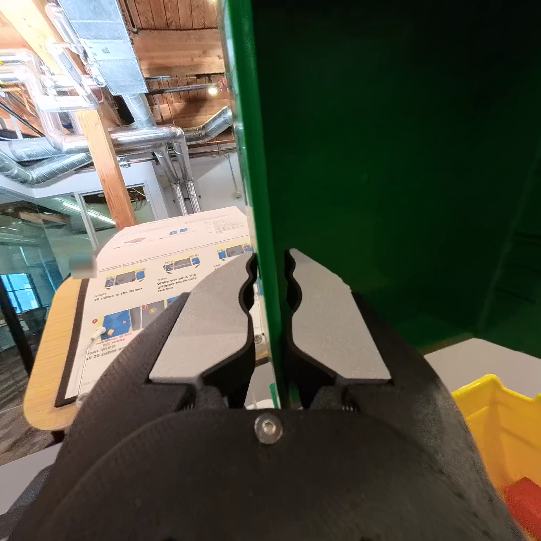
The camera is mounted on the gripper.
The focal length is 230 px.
Okay, pixel column 63, row 104 versus pixel column 97, row 95: which one's closer to the camera?
A) pixel column 97, row 95 B) pixel column 63, row 104
B)
From the camera, how far is pixel column 152, row 47?
A) 6.99 m B) 4.09 m C) 11.95 m D) 2.39 m
D)
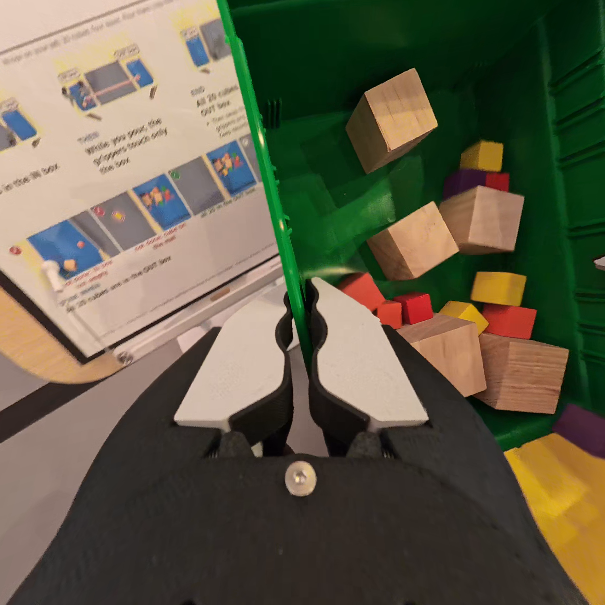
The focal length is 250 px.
From the camera, how far is pixel column 169, row 518?
A) 0.12 m B) 0.07 m C) 0.04 m D) 0.03 m
C)
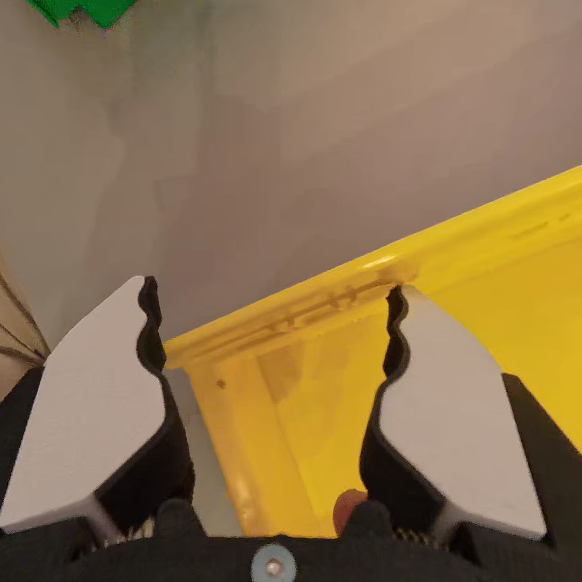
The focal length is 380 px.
From the camera, how far is pixel column 253, row 291?
A) 0.22 m B) 0.11 m
A)
